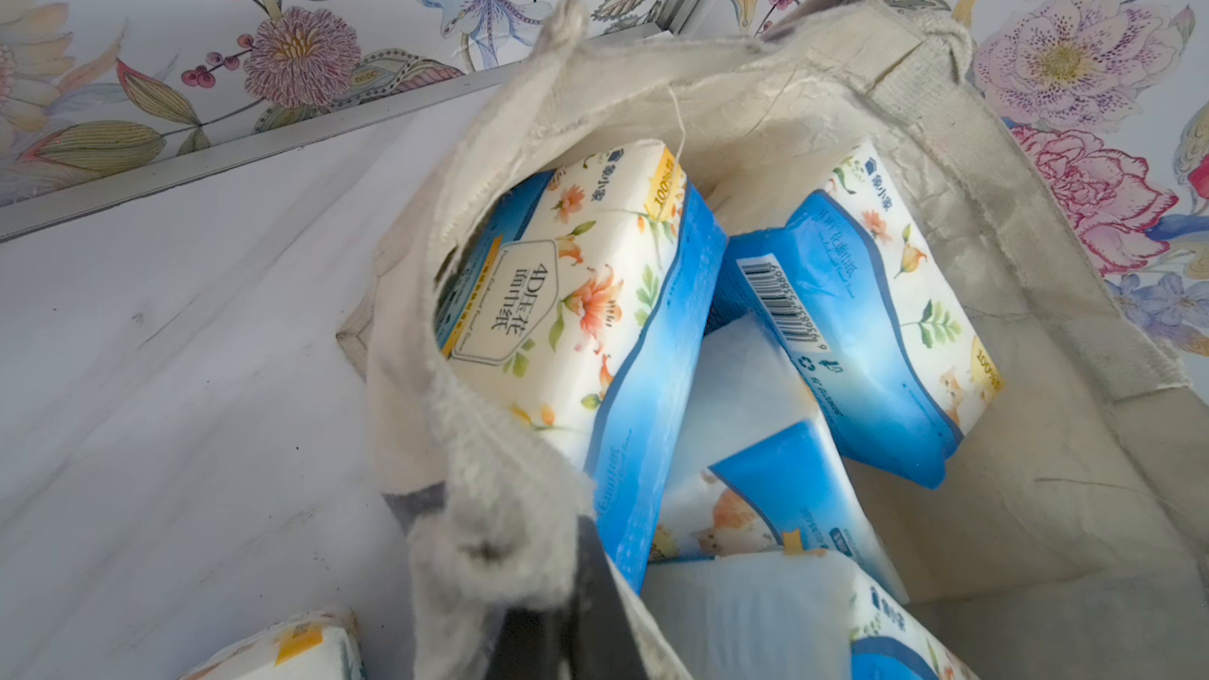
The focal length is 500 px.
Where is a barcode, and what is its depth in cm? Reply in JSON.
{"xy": [763, 271], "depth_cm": 19.6}
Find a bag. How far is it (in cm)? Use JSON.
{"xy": [1089, 559], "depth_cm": 21.9}
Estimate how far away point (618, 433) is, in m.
0.135
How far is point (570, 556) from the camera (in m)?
0.075
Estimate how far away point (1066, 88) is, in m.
0.429
